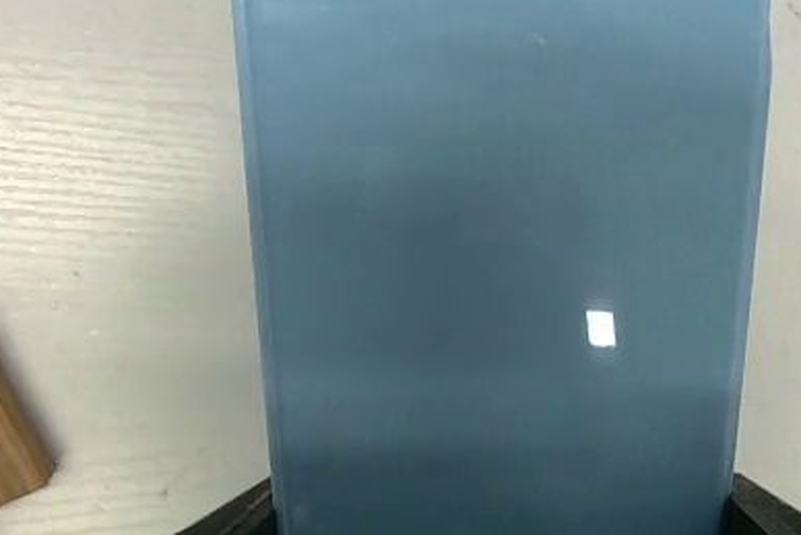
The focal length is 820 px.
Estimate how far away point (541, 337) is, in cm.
11.1
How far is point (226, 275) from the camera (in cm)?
23.6
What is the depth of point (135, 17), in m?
0.217
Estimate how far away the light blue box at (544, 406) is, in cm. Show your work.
Real span ≈ 6.7 cm
Edges: (267, 406), (738, 406)
Span in the image = 738 - 267 = 471 px
Distance from the camera = focal length × real span / span in the image = 820 × 6.7 / 471 = 11.7 cm
